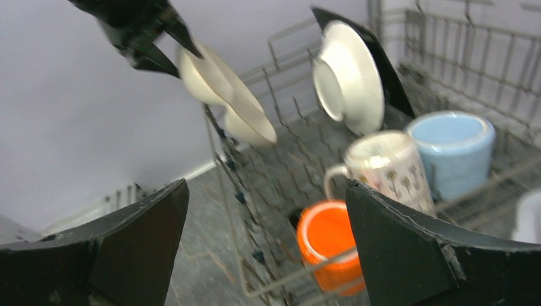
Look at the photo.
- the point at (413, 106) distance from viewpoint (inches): 22
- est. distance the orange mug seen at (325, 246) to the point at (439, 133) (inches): 9
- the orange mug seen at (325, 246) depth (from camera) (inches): 12
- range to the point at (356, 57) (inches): 16
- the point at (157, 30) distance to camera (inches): 12
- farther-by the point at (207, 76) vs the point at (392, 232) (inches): 11
